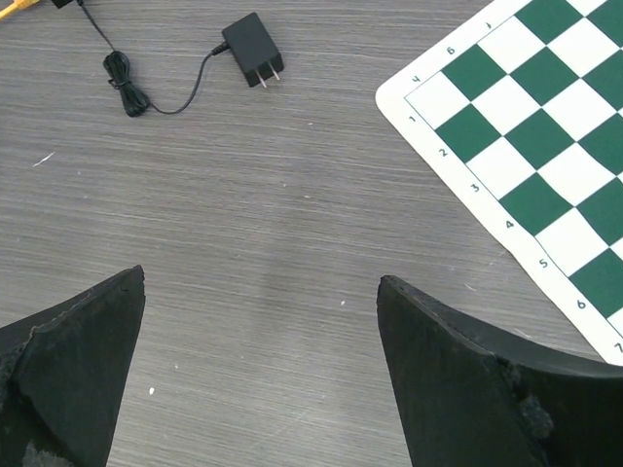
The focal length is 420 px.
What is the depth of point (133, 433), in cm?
34.5
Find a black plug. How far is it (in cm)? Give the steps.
Position in the image: (257, 55)
Opposite edges: (237, 61), (273, 42)
Size in the image = sqrt((273 - 237)**2 + (61 - 42)**2) = 41 px
True size ~ 3.4 cm
Distance = focal length * true size / size in the image = 420 * 3.4 / 41 = 34.8 cm
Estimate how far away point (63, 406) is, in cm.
9.3
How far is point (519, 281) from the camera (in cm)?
31.2
